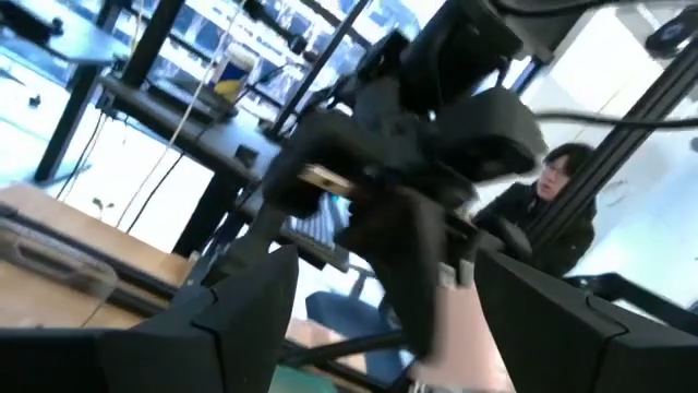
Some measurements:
Of the two, the surface at <188, 97> and the surface at <678, 214>, which one is farther back?
Answer:
The surface at <678, 214>
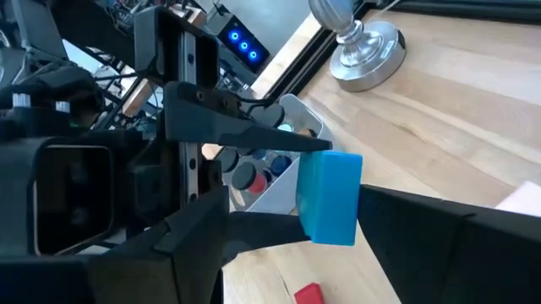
Of the two, the surface at <450, 172> and the surface at <210, 44>, which one is farther back?
Answer:
The surface at <450, 172>
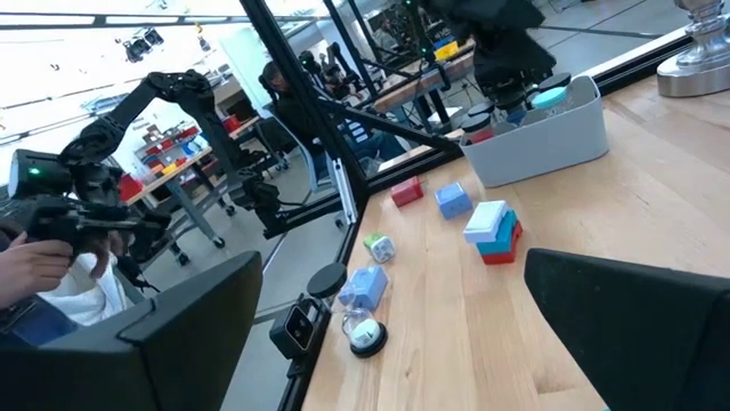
Of the two, the surface at <553, 265> and the surface at <489, 209>, which one is farther back?
Answer:
The surface at <489, 209>
